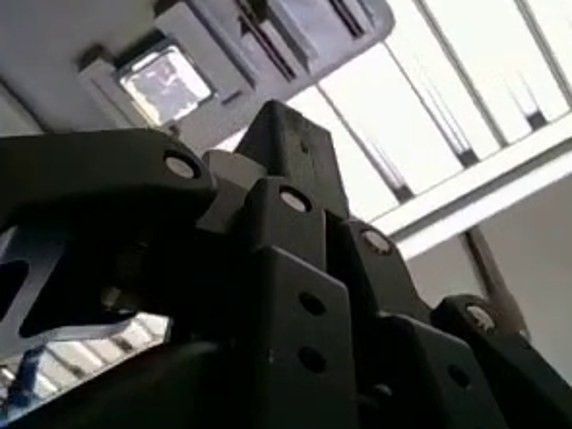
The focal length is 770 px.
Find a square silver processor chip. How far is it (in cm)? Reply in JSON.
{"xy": [163, 82], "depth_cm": 35.9}
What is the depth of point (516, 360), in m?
0.107
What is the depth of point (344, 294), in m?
0.098
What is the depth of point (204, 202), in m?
0.112
